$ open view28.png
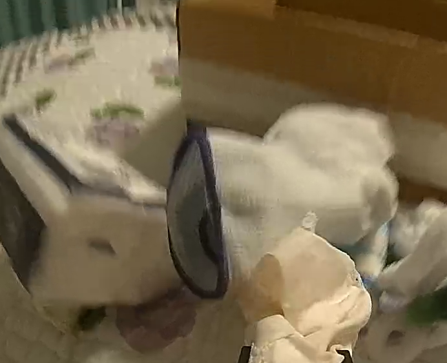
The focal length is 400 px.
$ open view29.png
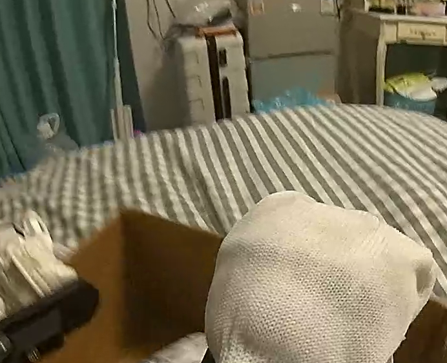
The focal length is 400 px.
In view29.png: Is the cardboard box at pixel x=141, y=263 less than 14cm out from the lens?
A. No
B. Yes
A
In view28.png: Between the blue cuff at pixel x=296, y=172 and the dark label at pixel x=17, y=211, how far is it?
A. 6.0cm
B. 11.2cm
B
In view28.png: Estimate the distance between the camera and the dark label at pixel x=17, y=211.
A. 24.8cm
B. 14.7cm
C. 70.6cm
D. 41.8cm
B
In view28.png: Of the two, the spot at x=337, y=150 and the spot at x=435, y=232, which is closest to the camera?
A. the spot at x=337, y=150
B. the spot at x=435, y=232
B
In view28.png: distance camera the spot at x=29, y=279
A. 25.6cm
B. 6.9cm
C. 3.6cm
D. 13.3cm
D
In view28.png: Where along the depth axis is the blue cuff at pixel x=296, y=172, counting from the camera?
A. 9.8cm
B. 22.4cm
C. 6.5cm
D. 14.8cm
D
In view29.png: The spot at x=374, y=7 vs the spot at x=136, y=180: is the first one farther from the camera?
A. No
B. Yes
B
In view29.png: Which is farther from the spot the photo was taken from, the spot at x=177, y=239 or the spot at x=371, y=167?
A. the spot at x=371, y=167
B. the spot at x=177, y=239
A
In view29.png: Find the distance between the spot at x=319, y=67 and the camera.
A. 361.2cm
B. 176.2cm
B
